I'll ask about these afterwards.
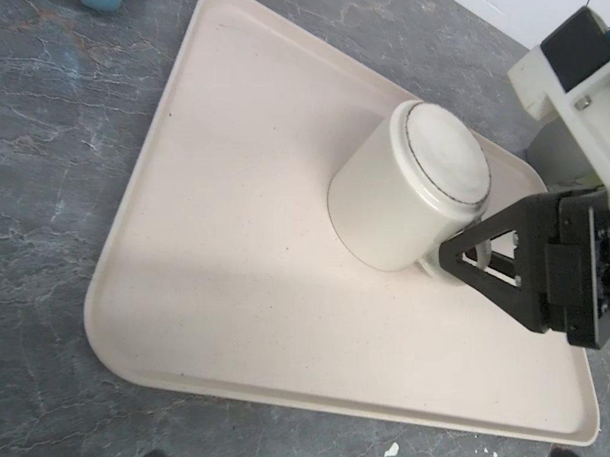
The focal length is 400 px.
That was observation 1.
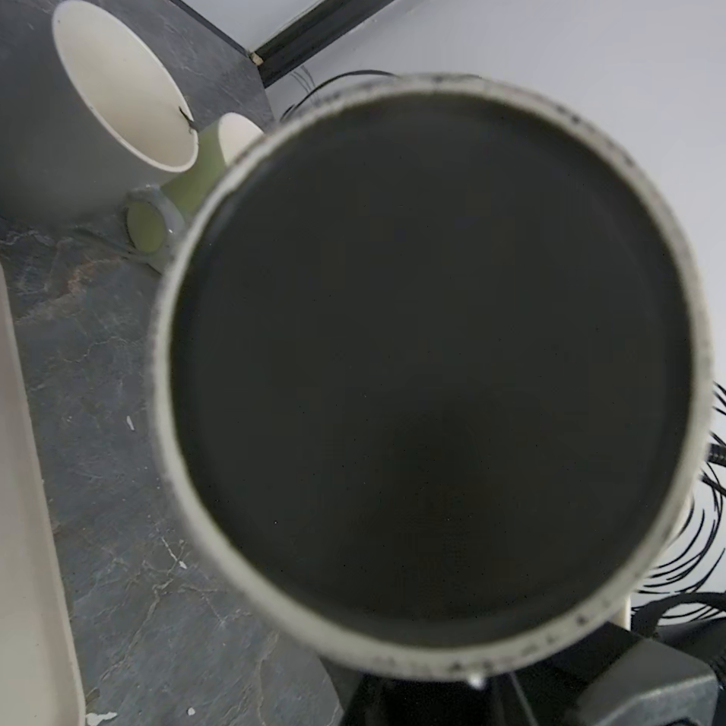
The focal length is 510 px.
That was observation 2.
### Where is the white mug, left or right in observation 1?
right

